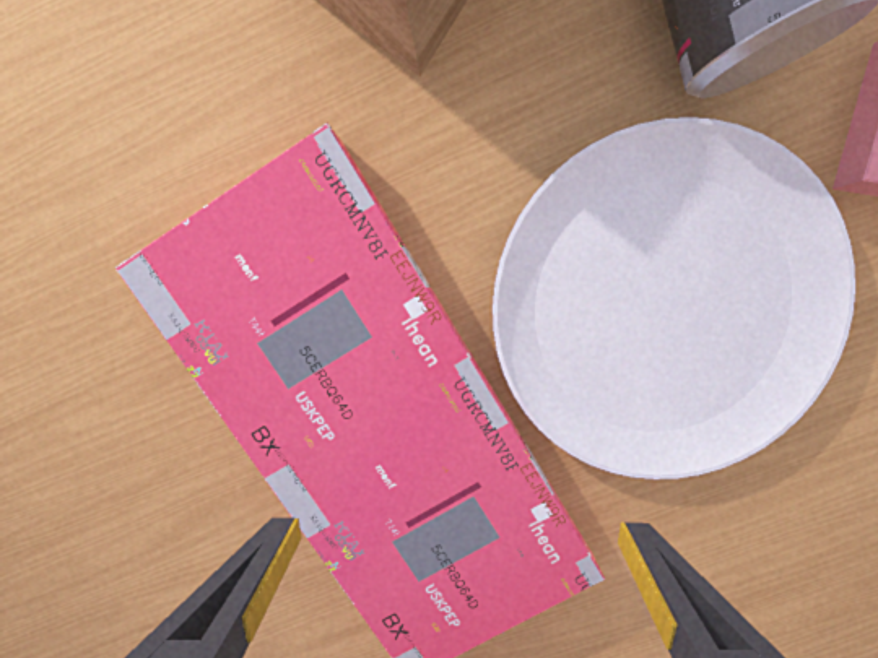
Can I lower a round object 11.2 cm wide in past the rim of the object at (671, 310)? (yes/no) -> yes
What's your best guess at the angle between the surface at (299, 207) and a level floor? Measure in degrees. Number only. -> 0
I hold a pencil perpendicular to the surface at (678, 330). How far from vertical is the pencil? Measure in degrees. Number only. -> 0
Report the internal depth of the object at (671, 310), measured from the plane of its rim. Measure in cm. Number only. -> 1.0
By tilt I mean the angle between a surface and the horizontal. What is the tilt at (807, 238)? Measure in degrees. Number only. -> 22
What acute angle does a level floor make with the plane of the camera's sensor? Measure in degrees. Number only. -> 5
